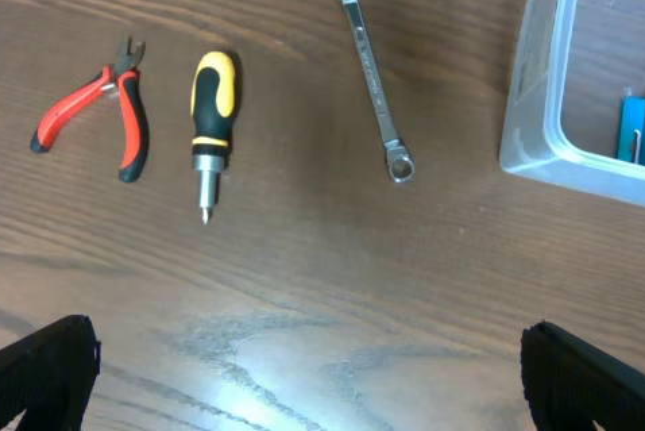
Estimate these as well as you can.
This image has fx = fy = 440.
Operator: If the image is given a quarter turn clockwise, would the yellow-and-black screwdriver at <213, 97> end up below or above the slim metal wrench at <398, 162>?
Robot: Above.
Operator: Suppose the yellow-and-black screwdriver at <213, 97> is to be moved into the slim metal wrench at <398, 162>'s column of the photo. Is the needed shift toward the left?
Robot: No.
